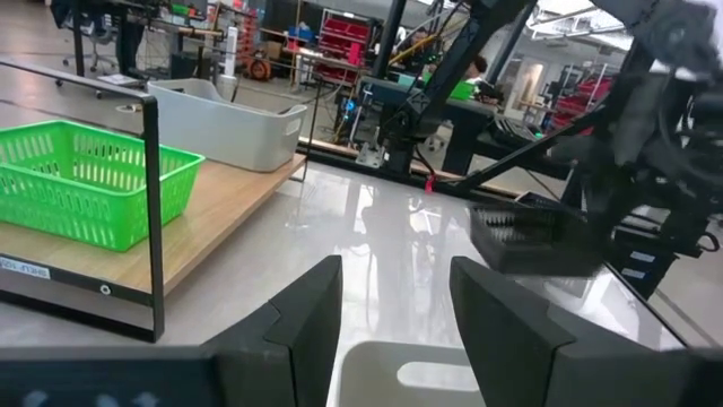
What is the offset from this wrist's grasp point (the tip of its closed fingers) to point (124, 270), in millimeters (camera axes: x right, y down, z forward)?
(-199, 31, 176)

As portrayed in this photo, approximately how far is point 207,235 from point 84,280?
0.10 meters

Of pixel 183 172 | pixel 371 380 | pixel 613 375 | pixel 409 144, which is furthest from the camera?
pixel 409 144

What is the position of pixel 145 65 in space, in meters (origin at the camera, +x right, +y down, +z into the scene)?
(-2.014, -1.305, 3.324)

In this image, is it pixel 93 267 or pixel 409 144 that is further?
pixel 409 144

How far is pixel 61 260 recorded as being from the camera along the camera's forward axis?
28.0cm

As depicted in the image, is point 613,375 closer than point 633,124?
Yes

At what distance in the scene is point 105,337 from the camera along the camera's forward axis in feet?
0.86

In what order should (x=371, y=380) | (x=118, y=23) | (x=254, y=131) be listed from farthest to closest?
(x=118, y=23) → (x=254, y=131) → (x=371, y=380)

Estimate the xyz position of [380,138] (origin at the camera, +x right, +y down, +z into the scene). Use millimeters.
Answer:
(32, -141, 751)

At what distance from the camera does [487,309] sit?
80 mm

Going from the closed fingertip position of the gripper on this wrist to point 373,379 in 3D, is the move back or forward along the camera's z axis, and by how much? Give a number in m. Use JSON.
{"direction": "forward", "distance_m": 0.145}

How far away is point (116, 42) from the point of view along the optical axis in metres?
3.11

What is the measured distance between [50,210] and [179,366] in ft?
1.18

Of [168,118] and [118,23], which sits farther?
[118,23]

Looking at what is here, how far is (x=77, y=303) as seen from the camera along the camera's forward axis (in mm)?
278

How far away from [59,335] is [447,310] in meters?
0.34

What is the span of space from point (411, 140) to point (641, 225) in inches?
19.59

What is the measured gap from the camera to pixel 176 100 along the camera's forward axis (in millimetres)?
532

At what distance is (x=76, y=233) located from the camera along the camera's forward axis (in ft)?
0.99

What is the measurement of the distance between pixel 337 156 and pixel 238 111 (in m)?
0.27

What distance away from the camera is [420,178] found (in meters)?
0.75

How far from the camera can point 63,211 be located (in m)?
0.30

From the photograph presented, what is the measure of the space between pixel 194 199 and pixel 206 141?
157mm

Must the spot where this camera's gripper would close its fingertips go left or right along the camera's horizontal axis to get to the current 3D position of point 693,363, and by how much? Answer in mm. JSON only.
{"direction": "right", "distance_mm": 22}

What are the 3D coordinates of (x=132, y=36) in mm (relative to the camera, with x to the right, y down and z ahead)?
(-2016, -1481, 3144)

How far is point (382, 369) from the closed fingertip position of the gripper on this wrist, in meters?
0.18
